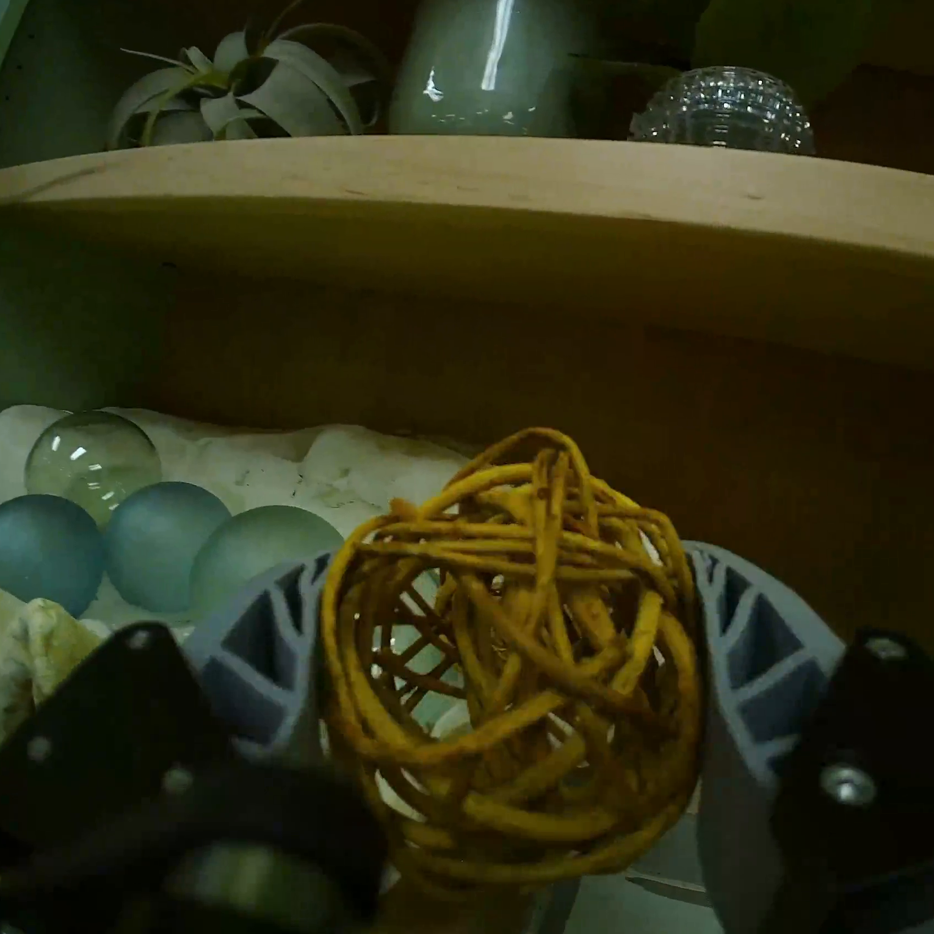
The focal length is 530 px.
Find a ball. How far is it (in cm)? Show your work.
Location: (155, 535)
Opposite edges: (130, 603), (186, 482)
Apparent span = √((186 − 130)² + (603 − 482)²) = 133 px
Real span ≈ 9.1 cm
Depth = focal length × real span ÷ apparent span = 530 × 9.1 ÷ 133 = 36.3 cm
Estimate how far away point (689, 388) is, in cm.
43.7
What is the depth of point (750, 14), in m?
0.218
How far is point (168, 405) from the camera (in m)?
0.606
